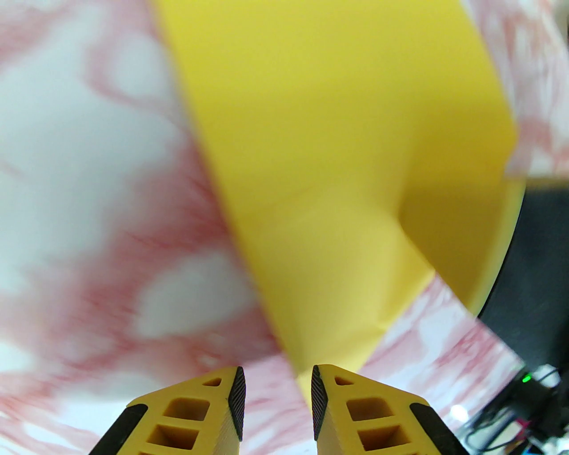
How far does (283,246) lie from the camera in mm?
85

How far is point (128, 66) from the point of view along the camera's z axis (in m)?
0.061

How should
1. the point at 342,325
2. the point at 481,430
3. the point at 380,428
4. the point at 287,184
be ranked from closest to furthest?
1. the point at 380,428
2. the point at 287,184
3. the point at 342,325
4. the point at 481,430

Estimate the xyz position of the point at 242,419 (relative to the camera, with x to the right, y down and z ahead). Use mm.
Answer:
(-11, 63, 84)

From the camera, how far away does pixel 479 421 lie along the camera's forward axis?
0.823ft

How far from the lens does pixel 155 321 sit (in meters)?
0.082

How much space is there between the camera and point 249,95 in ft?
0.225

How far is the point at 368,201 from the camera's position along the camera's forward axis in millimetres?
82

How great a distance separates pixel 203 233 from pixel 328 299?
0.144 feet

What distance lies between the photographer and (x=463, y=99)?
0.085m

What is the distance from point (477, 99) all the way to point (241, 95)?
9.1 centimetres

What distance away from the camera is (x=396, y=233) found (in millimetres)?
88

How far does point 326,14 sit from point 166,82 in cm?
4.7

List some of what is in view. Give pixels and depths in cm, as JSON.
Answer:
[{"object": "paper", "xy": [332, 156], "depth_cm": 7.5}]

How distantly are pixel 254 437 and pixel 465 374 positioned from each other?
0.163m

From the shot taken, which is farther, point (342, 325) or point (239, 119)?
point (342, 325)

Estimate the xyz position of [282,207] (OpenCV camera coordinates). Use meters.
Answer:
(0.002, -0.005, 0.077)

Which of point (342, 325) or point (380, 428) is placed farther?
point (342, 325)
